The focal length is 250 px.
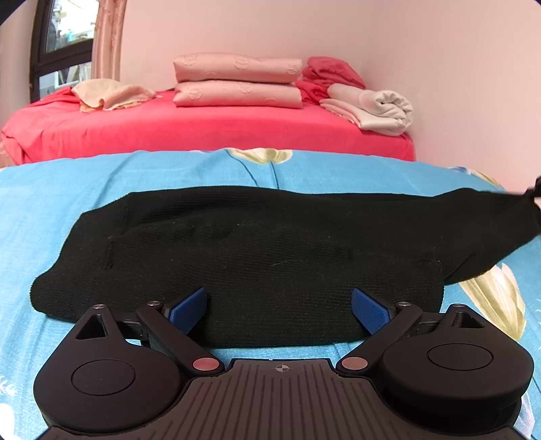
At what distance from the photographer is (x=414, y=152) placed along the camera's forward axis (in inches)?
38.24

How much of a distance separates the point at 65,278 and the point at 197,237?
0.11 meters

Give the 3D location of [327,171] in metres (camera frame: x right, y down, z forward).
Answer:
(0.074, -0.083, 0.365)

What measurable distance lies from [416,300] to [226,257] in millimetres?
127

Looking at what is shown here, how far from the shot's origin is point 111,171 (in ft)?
0.98

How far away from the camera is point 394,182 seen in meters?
0.36

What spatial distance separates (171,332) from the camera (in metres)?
0.08

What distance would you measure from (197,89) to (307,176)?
0.68 m

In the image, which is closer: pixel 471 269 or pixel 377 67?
pixel 471 269

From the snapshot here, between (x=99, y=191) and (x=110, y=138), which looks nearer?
(x=99, y=191)

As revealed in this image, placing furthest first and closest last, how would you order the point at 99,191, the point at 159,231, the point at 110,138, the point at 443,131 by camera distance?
the point at 443,131 > the point at 110,138 > the point at 99,191 > the point at 159,231

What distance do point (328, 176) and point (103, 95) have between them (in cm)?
104.7

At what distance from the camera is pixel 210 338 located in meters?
0.12

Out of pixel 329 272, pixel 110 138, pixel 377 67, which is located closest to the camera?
pixel 329 272

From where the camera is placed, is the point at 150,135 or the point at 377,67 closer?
the point at 150,135

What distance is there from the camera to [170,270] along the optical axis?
5.94 inches

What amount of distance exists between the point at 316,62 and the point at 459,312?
1407 mm

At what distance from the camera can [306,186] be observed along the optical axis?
1.051 ft

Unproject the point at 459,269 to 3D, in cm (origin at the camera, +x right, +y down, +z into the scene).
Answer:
(17.8, 4.2, 19.7)

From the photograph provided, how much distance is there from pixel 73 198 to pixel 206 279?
247mm

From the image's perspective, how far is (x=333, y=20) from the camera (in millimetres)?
1105

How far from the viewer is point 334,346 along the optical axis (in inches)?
5.18

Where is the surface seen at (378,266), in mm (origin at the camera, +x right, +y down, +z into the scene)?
(66, 26, 154)
